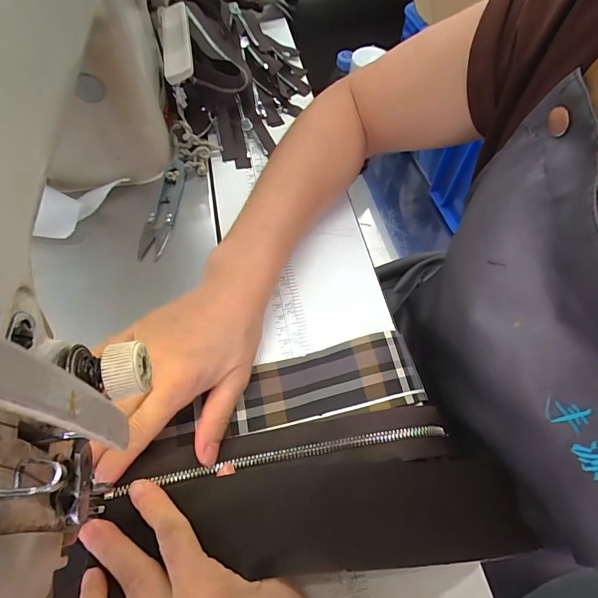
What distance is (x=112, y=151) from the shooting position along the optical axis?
0.309m

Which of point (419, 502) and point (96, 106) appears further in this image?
point (96, 106)

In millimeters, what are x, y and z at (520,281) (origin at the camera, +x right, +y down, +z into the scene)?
(132, -11, 223)

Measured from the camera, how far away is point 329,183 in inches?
12.25

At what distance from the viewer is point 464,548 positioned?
214 mm

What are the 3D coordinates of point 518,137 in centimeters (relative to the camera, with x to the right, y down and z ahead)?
(13.5, -9.9, 23.0)

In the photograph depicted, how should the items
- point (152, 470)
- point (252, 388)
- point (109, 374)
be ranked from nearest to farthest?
1. point (109, 374)
2. point (152, 470)
3. point (252, 388)

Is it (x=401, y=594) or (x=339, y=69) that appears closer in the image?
(x=401, y=594)

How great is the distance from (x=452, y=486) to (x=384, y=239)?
47.4 centimetres

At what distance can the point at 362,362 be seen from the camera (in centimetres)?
26.0

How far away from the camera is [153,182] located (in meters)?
0.345

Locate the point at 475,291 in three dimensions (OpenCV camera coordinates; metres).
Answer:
(0.114, -0.005, 0.242)

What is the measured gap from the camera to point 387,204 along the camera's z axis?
682mm

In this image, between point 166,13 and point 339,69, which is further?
point 339,69

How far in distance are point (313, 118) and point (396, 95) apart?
67mm

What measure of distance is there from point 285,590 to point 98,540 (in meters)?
0.104

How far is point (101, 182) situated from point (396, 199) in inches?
20.08

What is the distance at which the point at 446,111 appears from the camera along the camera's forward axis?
28.3 centimetres

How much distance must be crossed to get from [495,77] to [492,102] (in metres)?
0.014

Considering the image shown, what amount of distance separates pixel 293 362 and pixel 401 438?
86mm

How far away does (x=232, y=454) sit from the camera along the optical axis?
0.234 meters

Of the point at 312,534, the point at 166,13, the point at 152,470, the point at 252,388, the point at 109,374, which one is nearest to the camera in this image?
the point at 109,374

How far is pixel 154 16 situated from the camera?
35.7 cm
